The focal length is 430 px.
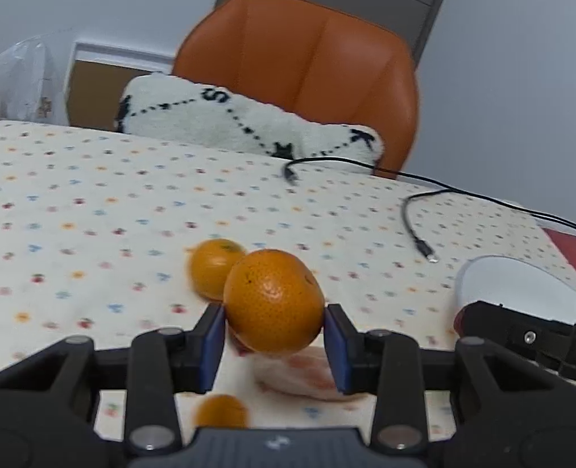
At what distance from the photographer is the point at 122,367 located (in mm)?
94

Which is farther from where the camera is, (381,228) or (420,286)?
(381,228)

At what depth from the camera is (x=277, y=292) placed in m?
0.142

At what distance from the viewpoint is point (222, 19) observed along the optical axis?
722 mm

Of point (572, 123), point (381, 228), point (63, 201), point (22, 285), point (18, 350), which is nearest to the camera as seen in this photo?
point (18, 350)

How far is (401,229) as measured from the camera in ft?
1.346

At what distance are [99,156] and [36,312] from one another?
0.621 feet

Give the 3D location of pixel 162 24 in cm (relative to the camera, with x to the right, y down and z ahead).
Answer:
(-45.6, -76.0, 135.8)

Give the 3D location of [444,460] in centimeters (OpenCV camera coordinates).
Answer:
(2.4, 3.4, 5.4)

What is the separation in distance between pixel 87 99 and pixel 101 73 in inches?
4.34

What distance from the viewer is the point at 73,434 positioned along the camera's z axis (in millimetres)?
56

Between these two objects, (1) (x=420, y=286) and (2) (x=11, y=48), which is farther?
(2) (x=11, y=48)

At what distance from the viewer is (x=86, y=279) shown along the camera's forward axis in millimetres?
232

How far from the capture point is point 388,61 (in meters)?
0.750

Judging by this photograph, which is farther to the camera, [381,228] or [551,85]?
[551,85]

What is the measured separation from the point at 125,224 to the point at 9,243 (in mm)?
86

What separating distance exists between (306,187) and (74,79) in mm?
1279

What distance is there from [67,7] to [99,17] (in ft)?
0.439

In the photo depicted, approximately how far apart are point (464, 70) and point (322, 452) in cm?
159.3

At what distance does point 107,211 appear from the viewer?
29.1cm

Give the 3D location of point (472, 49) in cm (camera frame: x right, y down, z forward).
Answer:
(67.5, -66.1, 132.9)

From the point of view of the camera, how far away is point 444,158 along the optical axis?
1462mm

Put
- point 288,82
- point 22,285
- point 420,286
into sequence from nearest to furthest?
point 22,285 → point 420,286 → point 288,82
